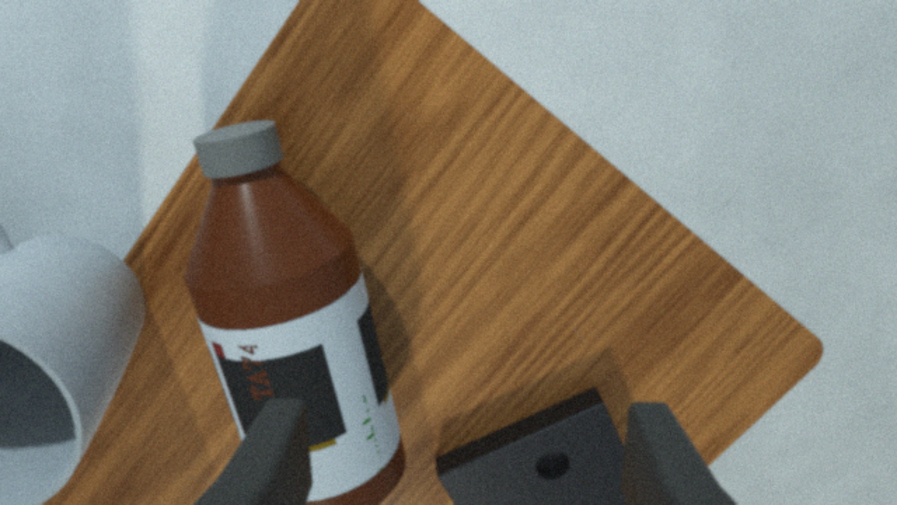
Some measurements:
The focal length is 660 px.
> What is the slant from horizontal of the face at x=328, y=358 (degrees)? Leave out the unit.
31
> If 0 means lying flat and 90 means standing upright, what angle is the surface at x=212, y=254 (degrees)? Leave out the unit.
46
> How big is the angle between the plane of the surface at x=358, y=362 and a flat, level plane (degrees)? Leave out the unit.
52
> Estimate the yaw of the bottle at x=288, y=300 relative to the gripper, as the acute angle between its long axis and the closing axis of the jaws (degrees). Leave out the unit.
81
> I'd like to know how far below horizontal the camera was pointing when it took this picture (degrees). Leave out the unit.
67
